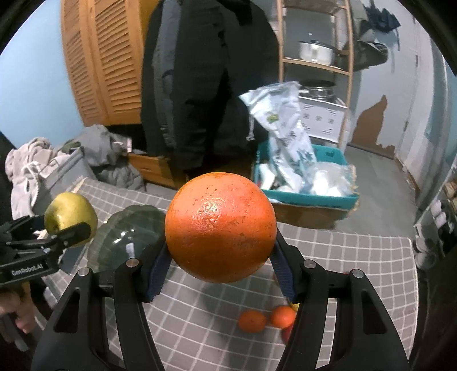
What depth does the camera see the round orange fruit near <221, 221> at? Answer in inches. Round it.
Around 3 inches.

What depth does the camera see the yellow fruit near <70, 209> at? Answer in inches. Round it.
Around 5 inches.

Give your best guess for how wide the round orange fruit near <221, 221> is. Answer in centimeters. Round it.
Somewhere near 6 centimeters.

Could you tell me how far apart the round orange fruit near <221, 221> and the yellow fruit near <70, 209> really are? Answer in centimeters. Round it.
Around 17 centimeters.

